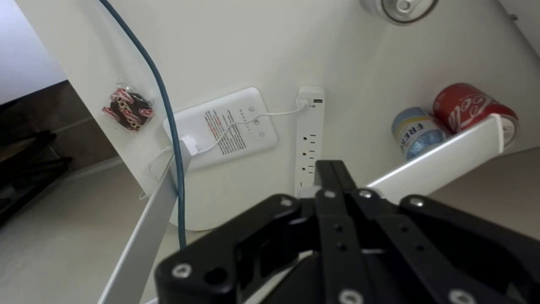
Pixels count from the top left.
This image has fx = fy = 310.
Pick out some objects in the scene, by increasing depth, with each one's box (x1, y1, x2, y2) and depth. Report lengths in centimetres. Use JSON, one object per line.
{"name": "red soda can", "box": [433, 83, 520, 147], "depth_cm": 40.8}
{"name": "blue yellow can", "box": [392, 107, 450, 160], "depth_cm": 42.0}
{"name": "white power strip", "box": [295, 87, 326, 194], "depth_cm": 48.9}
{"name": "wrapped candy", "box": [102, 86, 154, 131], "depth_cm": 50.8}
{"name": "white power bank", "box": [174, 87, 278, 169], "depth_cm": 52.9}
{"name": "white charging cable", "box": [139, 99, 309, 200], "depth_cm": 54.4}

